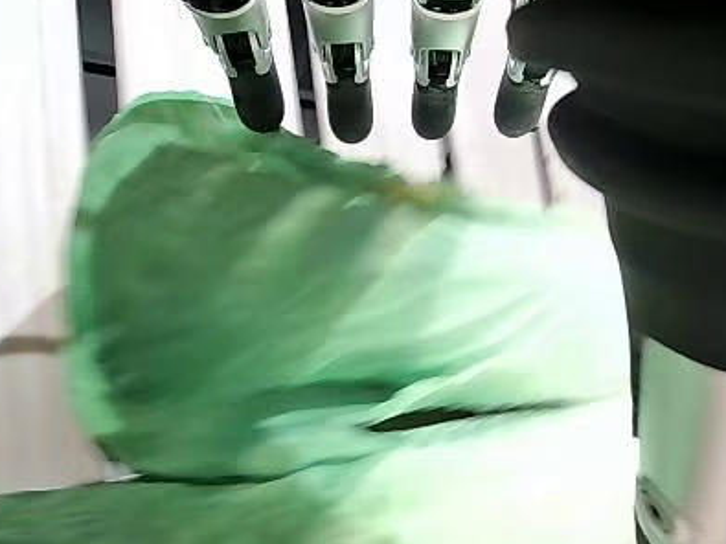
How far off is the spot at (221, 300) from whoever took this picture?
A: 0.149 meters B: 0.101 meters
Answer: A
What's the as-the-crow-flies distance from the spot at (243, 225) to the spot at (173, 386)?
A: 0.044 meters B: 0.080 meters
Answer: A
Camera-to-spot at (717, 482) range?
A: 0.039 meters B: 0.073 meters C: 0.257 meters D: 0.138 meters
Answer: B
